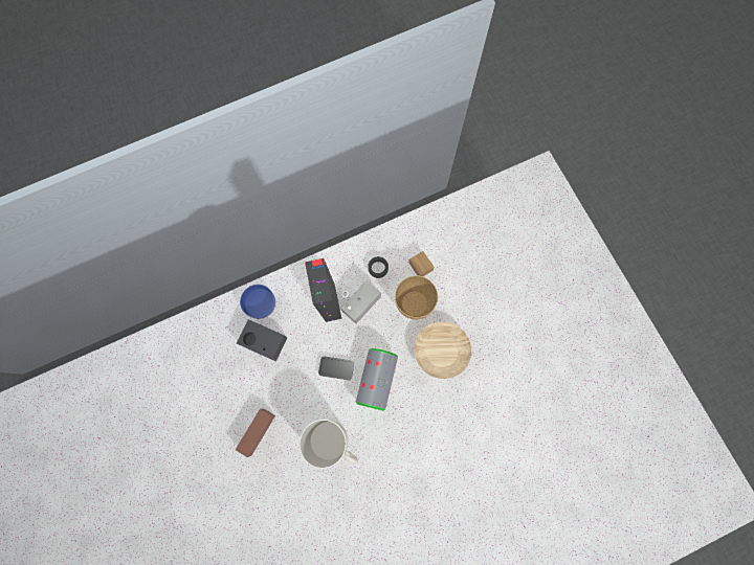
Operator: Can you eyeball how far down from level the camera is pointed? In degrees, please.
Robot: 76
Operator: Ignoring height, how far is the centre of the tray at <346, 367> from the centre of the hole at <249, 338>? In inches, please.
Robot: 7.8
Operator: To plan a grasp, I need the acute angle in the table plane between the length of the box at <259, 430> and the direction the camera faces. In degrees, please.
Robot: 35
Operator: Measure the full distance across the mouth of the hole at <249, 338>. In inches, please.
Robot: 1.2
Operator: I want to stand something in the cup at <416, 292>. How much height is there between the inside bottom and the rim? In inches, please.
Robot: 3.0
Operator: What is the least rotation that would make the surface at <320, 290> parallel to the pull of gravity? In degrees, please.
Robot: 90
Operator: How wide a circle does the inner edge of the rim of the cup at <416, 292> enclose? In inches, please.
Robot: 3.5
